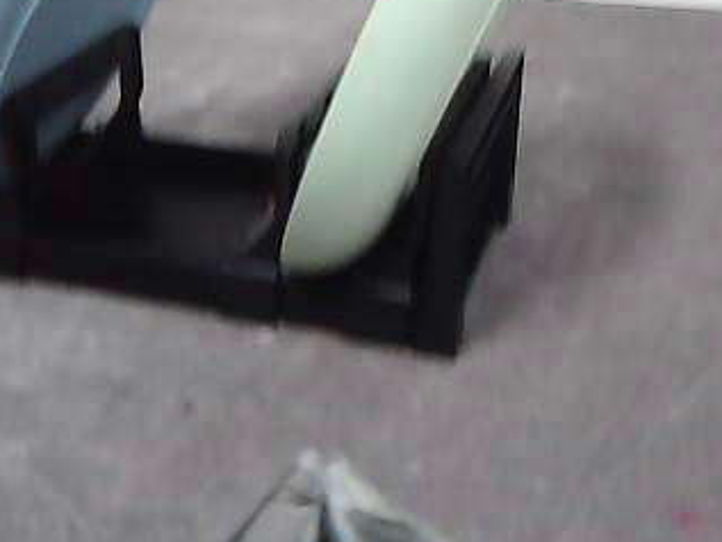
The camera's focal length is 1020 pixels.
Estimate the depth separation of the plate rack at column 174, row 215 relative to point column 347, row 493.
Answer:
34 centimeters
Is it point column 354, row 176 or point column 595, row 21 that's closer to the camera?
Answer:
point column 354, row 176
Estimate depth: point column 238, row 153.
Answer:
48 centimeters
